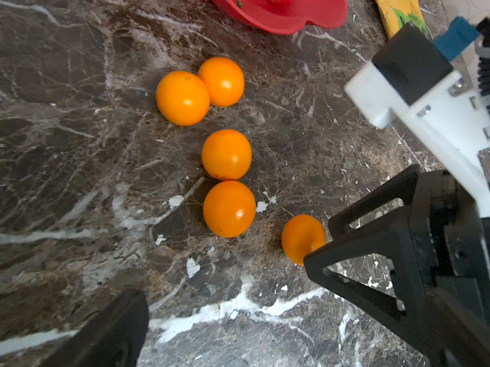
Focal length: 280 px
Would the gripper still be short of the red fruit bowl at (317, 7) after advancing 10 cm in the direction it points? Yep.
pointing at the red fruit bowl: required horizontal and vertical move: To aim the arm at the red fruit bowl, jog it 3.4 cm right and 7.5 cm up.
